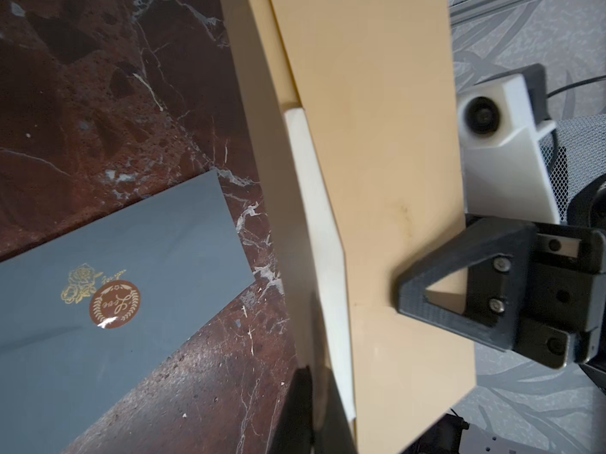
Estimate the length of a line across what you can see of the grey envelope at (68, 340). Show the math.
Physical size ≈ 10.9 cm
Edges: (29, 251), (101, 414)
Apparent size = sqrt((101 - 29)^2 + (414 - 251)^2) = 178 px
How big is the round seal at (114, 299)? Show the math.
Physical size ≈ 3.0 cm
Edges: (114, 280), (114, 327)
Apparent size = 327 - 280 = 47 px
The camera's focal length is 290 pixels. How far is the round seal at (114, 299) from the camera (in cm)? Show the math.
Distance from the camera = focal length * physical size / apparent size = 290 * 3.0 / 47 = 18.5 cm
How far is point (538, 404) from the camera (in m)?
0.646
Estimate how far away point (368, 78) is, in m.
0.107
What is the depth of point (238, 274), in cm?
27.5
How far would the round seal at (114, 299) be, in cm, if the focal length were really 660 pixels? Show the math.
Distance from the camera = focal length * physical size / apparent size = 660 * 3.0 / 47 = 42.1 cm
